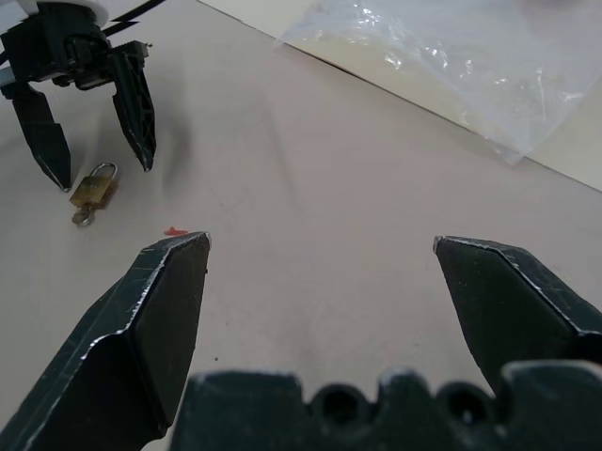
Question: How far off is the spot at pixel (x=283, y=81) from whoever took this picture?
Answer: 13.6 inches

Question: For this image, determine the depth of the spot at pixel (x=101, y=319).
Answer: 2.3 inches

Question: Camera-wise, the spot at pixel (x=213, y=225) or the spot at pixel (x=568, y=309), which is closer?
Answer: the spot at pixel (x=568, y=309)

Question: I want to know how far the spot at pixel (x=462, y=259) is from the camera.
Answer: 3.4 inches

